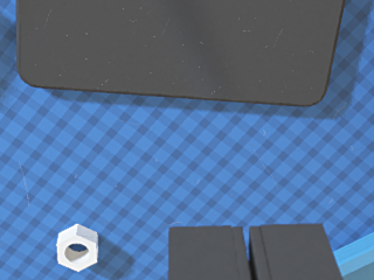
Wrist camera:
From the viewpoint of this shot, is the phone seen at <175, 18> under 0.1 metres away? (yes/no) No
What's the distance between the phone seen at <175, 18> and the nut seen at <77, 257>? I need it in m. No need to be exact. 0.13 metres
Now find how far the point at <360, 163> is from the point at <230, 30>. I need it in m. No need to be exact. 0.10 metres
